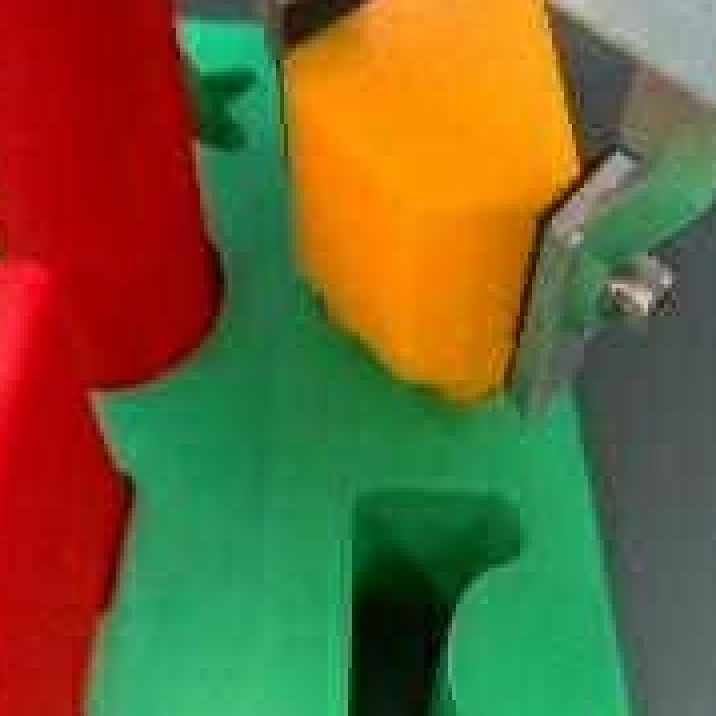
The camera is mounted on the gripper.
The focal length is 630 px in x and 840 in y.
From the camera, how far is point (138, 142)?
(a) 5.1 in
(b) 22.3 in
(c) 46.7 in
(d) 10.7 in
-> (a) 5.1 in
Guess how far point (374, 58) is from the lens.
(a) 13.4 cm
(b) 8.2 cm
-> (a) 13.4 cm
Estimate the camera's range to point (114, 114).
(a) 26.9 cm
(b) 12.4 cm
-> (b) 12.4 cm
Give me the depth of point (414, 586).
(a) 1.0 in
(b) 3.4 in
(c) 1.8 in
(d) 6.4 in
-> (d) 6.4 in
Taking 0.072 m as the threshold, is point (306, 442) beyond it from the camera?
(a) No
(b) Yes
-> (b) Yes
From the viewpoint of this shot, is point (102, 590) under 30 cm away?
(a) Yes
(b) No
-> (a) Yes
